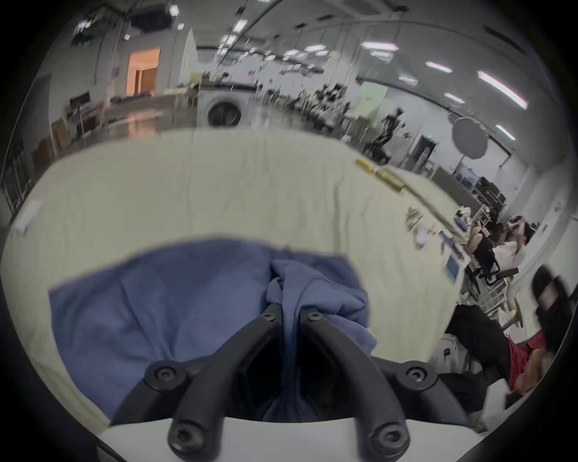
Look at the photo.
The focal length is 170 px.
- depth separation pixel (x=269, y=212) to pixel (x=326, y=200): 96 mm
- depth separation pixel (x=189, y=167) to pixel (x=319, y=113): 3634 mm
- depth separation pixel (x=421, y=275) to pixel (x=368, y=118): 3715 mm
- depth at pixel (x=415, y=337): 232 mm
